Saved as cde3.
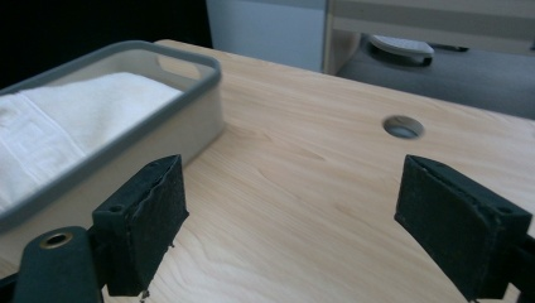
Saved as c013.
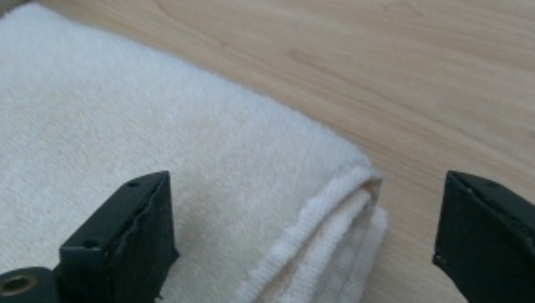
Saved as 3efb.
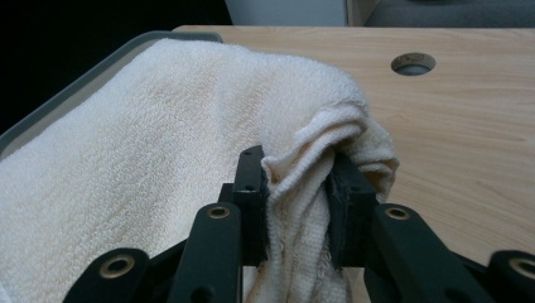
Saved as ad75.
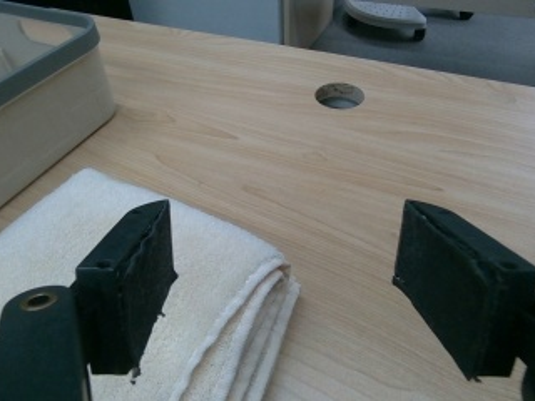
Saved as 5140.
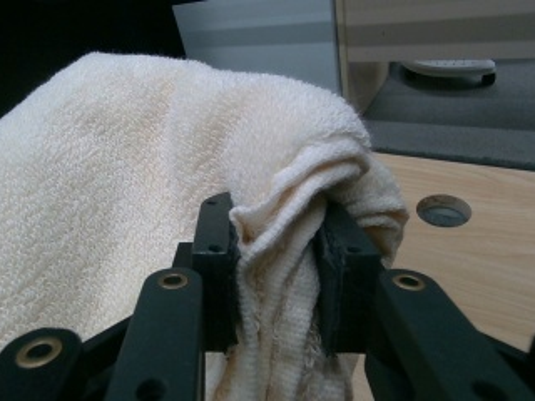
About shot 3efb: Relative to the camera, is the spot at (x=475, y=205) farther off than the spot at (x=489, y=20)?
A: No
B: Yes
A: No
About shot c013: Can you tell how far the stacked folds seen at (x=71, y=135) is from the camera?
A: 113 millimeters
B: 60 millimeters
A: 113 millimeters
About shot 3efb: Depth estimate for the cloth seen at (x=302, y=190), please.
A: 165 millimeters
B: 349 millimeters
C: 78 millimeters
C: 78 millimeters
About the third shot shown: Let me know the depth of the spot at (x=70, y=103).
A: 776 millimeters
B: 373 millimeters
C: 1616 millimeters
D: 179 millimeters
B: 373 millimeters
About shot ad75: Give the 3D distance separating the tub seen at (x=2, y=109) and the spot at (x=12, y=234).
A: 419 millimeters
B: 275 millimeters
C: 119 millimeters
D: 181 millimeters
C: 119 millimeters
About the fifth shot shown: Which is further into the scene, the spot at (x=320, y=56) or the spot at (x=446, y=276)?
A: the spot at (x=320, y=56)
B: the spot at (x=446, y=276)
A: the spot at (x=320, y=56)
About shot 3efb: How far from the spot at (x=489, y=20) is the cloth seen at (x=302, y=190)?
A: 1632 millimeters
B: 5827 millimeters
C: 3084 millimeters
A: 1632 millimeters
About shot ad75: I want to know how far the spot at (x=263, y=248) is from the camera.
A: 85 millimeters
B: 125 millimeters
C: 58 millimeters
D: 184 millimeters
D: 184 millimeters
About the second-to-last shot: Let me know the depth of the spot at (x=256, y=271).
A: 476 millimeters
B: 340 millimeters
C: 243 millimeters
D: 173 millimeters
D: 173 millimeters
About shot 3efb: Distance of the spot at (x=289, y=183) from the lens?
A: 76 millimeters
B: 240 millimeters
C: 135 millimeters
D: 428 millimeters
A: 76 millimeters
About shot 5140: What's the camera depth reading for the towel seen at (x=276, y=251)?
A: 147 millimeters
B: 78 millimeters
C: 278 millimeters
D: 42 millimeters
B: 78 millimeters
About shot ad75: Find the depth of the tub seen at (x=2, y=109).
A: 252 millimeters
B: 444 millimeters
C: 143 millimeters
A: 252 millimeters
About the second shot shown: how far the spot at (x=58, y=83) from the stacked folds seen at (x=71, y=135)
18 millimeters
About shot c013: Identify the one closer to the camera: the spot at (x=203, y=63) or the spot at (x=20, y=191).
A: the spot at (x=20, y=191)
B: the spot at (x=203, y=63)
A: the spot at (x=20, y=191)
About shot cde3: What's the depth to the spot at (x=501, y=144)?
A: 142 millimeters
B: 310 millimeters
B: 310 millimeters
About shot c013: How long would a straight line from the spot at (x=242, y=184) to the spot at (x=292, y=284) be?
28 millimeters
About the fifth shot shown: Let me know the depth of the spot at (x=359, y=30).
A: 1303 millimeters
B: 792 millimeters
A: 1303 millimeters
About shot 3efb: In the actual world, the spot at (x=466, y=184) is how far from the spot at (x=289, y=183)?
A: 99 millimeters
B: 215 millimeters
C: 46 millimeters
B: 215 millimeters
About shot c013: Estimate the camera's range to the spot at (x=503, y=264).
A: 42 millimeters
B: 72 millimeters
B: 72 millimeters
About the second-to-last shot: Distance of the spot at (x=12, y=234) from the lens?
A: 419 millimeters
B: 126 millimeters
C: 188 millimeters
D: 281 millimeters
C: 188 millimeters
